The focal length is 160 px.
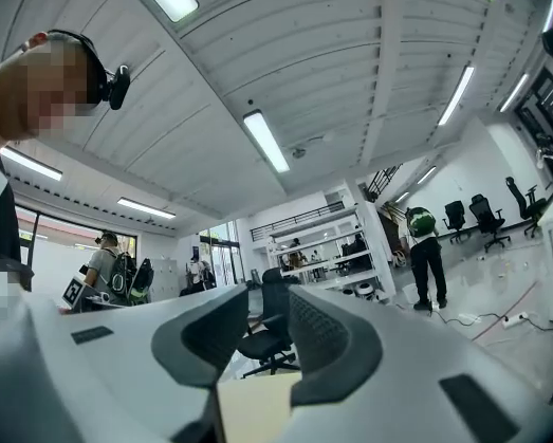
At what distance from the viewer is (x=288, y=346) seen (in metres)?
1.30

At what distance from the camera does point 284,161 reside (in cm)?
214.2

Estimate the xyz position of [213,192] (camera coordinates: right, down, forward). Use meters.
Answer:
(-1.338, -0.592, 3.162)

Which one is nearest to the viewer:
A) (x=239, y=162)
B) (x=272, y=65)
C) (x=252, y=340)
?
(x=272, y=65)

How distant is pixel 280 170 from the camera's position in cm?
235.8

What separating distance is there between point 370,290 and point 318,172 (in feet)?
8.44

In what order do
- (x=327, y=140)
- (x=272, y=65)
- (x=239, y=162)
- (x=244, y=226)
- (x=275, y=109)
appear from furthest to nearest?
(x=244, y=226) > (x=239, y=162) > (x=327, y=140) > (x=275, y=109) > (x=272, y=65)

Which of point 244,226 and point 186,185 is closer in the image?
point 186,185

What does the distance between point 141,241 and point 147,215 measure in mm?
862

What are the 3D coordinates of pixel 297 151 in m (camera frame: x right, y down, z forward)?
(0.299, -0.953, 2.053)

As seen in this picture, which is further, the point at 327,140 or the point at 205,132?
the point at 327,140

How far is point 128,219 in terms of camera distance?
321.0cm

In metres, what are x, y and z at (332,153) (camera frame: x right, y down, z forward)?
(1.093, -1.283, 2.821)

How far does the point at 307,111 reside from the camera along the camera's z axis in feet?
5.88

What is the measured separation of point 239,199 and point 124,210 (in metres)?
2.84

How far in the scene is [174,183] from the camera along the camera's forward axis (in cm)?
251.0

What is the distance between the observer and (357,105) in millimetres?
1794

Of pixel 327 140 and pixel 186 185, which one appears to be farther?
pixel 186 185

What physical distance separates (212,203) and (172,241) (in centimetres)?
223.6

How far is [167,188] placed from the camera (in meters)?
2.58

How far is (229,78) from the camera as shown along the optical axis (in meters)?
1.18

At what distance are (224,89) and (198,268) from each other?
4840 millimetres

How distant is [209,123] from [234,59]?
0.80 metres
